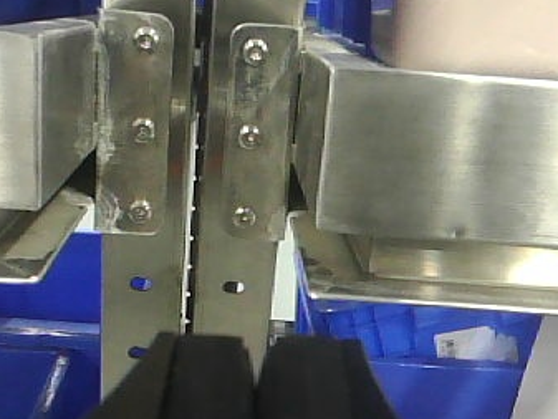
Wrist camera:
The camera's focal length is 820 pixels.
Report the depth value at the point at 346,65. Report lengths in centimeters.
33.7 cm
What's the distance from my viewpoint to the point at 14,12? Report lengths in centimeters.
62.2 cm
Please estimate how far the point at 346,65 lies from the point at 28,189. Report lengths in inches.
5.4 in
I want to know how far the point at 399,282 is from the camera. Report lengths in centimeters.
36.7 cm
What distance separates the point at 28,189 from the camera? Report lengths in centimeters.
30.9 cm
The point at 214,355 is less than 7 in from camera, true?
Yes
